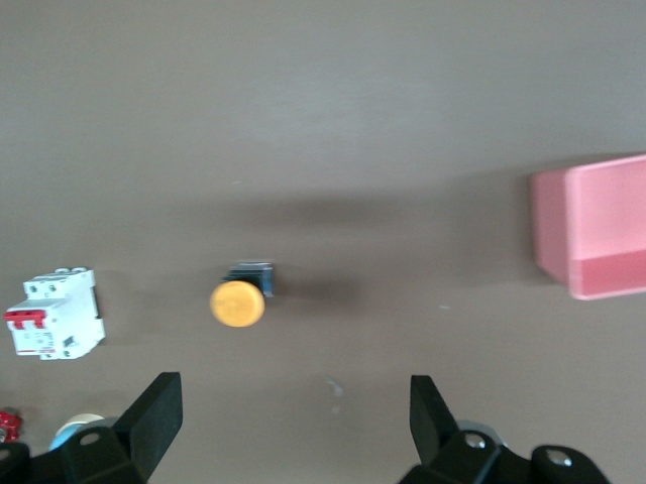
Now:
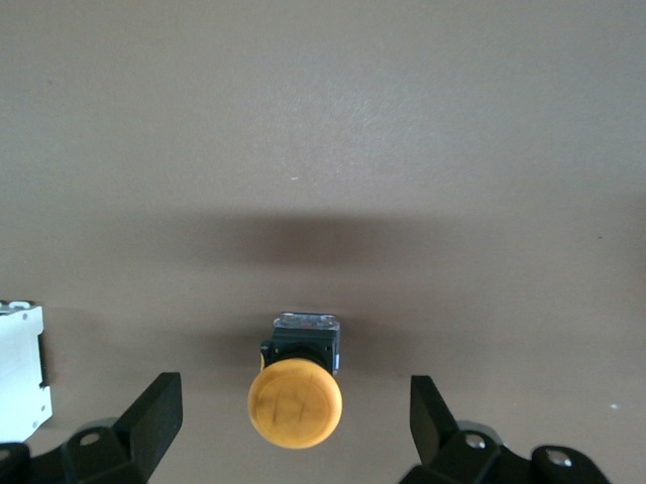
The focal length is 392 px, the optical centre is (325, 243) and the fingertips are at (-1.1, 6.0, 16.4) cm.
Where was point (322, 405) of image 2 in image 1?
[249, 302]
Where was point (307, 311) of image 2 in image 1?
[255, 261]
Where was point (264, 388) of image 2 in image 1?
[219, 295]
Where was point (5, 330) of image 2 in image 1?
[71, 285]
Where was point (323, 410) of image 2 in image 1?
[250, 305]
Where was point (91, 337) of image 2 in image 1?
[125, 286]
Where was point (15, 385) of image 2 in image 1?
[81, 318]
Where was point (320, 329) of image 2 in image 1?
[257, 269]
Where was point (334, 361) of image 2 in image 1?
[264, 287]
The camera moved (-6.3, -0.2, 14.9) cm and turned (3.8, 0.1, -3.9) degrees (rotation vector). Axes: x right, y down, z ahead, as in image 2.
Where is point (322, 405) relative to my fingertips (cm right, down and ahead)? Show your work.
Match in image 1: (249, 302)
Lens distortion: small
With the camera's turn undone = (249, 302) rotated by (-3.8, -0.1, 3.9) degrees = (243, 323)
Parallax in y = 323 - 405 = -82 px
Pixels from centre = 323 - 243 = 80 px
Depth = (focal length * move down - pixels from centre * move ahead) / parallax = (392 * (-0.2) - 80 * 14.9) / (-82) = (-78.4 - 1192) / (-82) = -1270.4 / (-82) = 15.5 cm
Right of the camera = (x - centre x) * depth / focal length = (322 - 325) * 15.5 / 392 = -0.1 cm
Down from the camera = (y - centre y) * depth / focal length = (405 - 243) * 15.5 / 392 = 6.4 cm
Offset = (right, down, depth) - fingertips = (-0.1, 6.4, 15.5) - (-1.1, 6.0, 16.4) = (1.0, 0.4, -0.9) cm
Would closing now pinch that exact spot? yes
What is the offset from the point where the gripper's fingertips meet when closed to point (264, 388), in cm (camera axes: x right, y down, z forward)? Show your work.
Match in image 1: (219, 295)
Lens distortion: small
With the camera's turn undone = (219, 295) rotated by (-3.8, -0.1, 3.9) degrees = (213, 314)
Parallax in y = 314 - 388 = -74 px
Pixels from centre = 314 - 243 = 71 px
Depth = (focal length * move down - pixels from centre * move ahead) / parallax = (392 * (-0.2) - 71 * 14.9) / (-74) = (-78.4 - 1057.9) / (-74) = -1136.3 / (-74) = 15.4 cm
Right of the camera = (x - centre x) * depth / focal length = (264 - 325) * 15.4 / 392 = -2.4 cm
Down from the camera = (y - centre y) * depth / focal length = (388 - 243) * 15.4 / 392 = 5.7 cm
Offset = (right, down, depth) - fingertips = (-2.4, 5.7, 15.4) - (-1.1, 6.0, 16.4) = (-1.3, -0.3, -1.0) cm
Would closing now pinch that exact spot? yes
